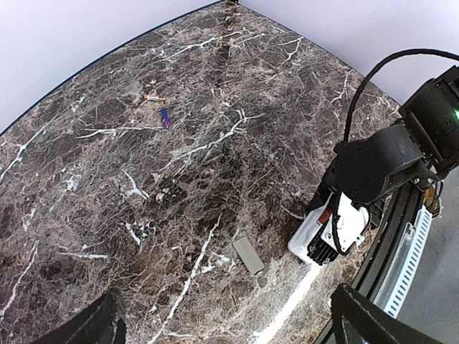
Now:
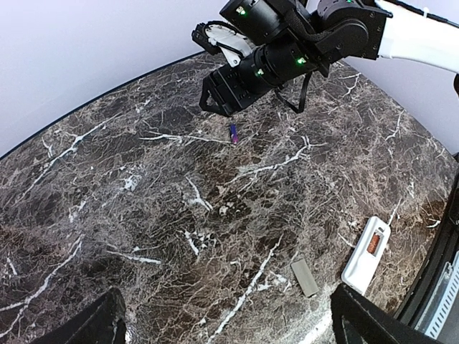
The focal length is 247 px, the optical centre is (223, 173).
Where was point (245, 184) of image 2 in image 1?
[179, 168]
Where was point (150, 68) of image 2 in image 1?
[85, 63]
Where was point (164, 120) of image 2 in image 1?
[98, 115]
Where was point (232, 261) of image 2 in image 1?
[173, 247]
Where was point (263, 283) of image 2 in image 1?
[206, 265]
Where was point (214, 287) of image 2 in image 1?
[159, 273]
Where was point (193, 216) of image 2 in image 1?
[132, 206]
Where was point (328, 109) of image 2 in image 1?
[265, 78]
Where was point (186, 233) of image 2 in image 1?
[127, 224]
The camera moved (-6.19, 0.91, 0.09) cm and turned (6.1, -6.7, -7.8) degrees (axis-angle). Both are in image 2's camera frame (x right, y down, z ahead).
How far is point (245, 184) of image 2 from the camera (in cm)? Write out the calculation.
In image 1: (179, 168)
Lens distortion: small
With the camera's turn undone = (179, 168) rotated by (-6.1, 6.7, 7.8) degrees = (207, 190)
Parallax in x = 207 - 245 = -38 px
Pixels from centre = 207 - 223 = -16 px
Depth = (focal length * move right - pixels from centre * move ahead) / parallax = (247 * (-6.19) - (-16) * 0.09) / (-38) = (-1528.93 - (-1.44)) / (-38) = -1527.49 / (-38) = 40.2 cm
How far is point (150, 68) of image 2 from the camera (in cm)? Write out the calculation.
In image 1: (85, 63)
Lens distortion: too large to triangulate
Depth by eye: about 56.1 cm
